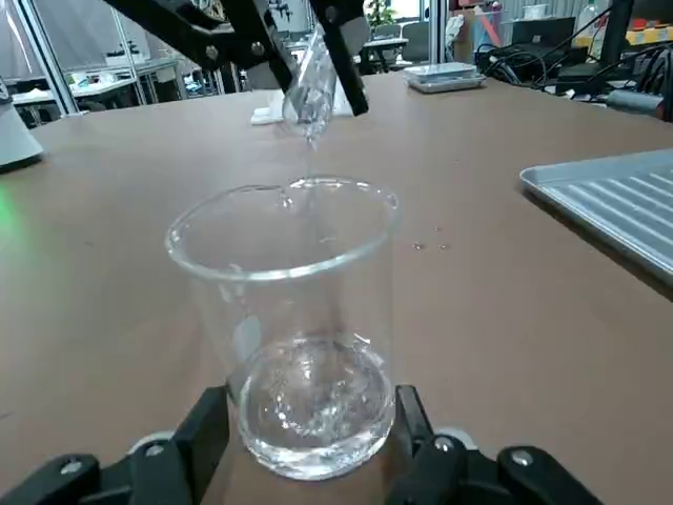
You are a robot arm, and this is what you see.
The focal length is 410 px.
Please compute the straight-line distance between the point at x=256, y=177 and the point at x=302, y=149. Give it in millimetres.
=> approx 117 mm
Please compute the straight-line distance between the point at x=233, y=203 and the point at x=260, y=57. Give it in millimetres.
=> approx 110 mm
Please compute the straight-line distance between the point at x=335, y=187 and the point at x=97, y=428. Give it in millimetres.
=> approx 159 mm
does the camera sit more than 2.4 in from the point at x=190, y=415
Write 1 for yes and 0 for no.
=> 1
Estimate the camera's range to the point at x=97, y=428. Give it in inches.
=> Depth: 7.5 in.
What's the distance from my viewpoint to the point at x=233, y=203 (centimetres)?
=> Around 16.3 cm.
